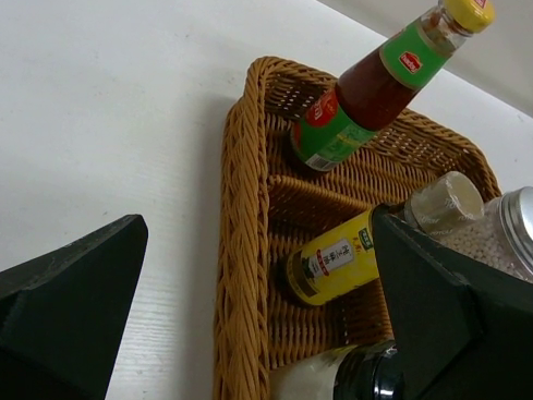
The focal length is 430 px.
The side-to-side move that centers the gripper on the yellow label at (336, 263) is 45mm to the right.
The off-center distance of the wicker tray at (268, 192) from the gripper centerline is 3mm to the right.
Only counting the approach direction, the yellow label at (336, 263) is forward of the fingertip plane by 44mm.
